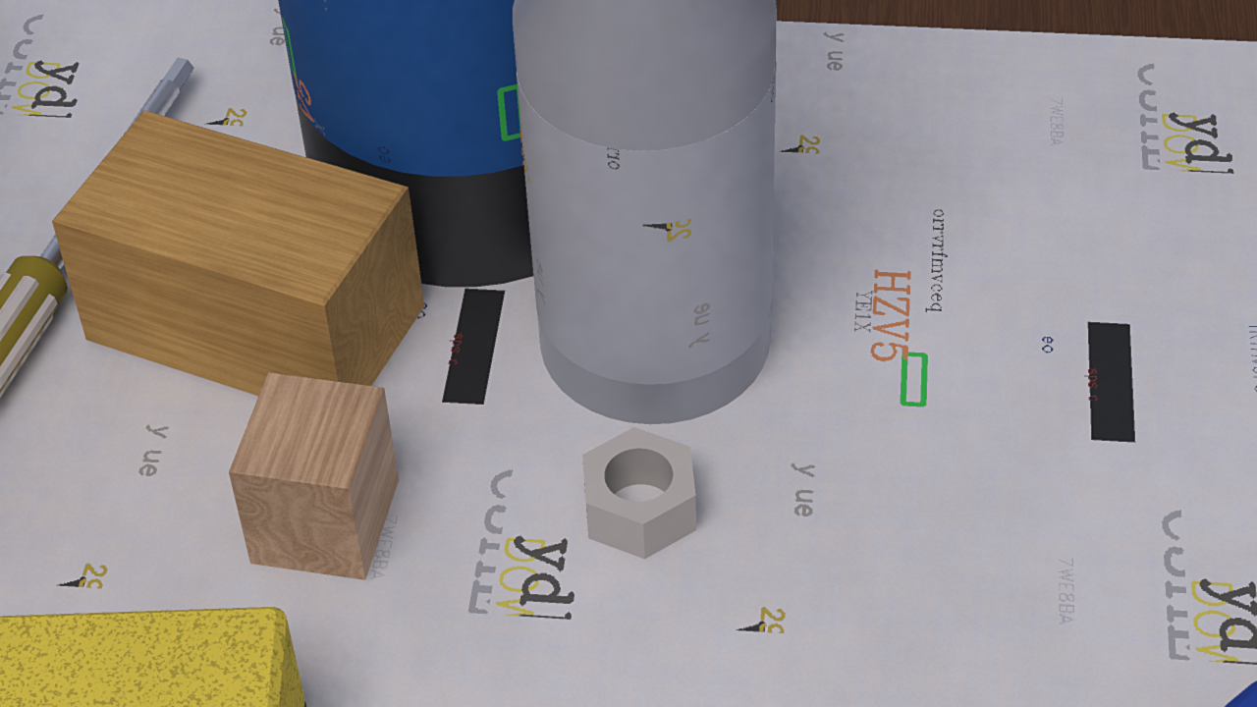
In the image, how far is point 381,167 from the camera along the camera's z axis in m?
0.612

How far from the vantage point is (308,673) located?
1.831 feet

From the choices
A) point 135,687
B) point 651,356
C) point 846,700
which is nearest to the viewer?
point 135,687

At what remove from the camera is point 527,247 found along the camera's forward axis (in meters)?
0.632

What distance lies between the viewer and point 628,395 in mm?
598

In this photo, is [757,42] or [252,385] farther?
[252,385]

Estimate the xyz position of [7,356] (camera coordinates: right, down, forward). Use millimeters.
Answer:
(-155, 1, 611)

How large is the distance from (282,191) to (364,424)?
0.072m

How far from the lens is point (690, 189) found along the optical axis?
21.54 inches

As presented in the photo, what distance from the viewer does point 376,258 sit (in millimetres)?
595

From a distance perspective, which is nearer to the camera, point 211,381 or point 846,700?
point 846,700

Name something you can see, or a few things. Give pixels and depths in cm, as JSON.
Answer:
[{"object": "block", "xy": [315, 475], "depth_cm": 55.2}]

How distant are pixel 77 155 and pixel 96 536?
0.445 ft

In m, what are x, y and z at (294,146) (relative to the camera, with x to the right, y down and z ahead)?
(-0.092, -0.057, 0.676)

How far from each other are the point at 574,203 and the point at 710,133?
38 mm

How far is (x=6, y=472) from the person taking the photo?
0.601 metres

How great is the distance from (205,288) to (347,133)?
0.054 metres

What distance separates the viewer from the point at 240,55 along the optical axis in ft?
2.305
